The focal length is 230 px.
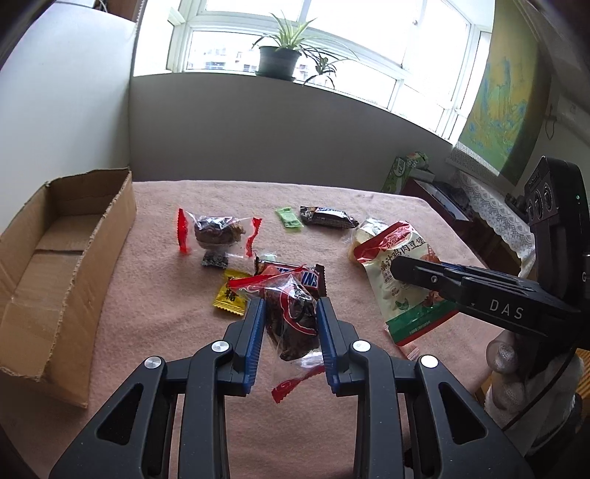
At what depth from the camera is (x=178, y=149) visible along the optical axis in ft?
2.21

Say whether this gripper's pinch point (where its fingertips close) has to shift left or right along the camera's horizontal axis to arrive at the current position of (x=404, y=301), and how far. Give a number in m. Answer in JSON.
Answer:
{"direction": "right", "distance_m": 0.084}

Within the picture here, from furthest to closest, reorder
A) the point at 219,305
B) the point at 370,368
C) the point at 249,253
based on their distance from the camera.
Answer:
1. the point at 249,253
2. the point at 219,305
3. the point at 370,368

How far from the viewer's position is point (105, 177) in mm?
212

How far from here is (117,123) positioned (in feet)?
1.54

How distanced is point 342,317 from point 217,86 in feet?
2.44

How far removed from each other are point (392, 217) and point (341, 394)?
15.59 inches

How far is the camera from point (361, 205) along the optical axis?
16.00 inches

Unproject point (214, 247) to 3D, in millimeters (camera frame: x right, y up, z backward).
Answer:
(-76, -3, -215)

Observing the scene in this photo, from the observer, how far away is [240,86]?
596mm

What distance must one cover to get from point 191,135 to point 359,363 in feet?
2.64

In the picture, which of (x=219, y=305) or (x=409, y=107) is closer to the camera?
(x=219, y=305)

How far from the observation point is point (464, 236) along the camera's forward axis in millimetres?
759

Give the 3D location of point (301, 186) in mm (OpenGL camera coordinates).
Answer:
(20, 106, -408)

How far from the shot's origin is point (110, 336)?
13.3cm

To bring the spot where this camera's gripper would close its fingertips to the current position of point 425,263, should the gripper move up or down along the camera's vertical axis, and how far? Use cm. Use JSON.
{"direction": "up", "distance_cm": 2.2}

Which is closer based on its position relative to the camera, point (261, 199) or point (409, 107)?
point (261, 199)

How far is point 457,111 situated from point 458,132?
0.22 metres

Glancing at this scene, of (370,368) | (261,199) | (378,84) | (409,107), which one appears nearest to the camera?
(370,368)

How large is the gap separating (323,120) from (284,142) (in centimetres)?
16.8

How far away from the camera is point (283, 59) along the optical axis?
0.57 metres

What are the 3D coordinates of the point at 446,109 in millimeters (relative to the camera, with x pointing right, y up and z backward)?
(1524, 1322, -1537)

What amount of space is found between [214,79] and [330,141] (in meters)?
0.49

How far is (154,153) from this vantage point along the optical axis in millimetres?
653

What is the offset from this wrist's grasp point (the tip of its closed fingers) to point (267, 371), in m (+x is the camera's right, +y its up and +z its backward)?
(-0.017, -0.063, -0.024)

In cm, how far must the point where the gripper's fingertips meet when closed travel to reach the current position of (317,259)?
14.4

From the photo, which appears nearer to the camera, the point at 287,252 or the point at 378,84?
the point at 287,252
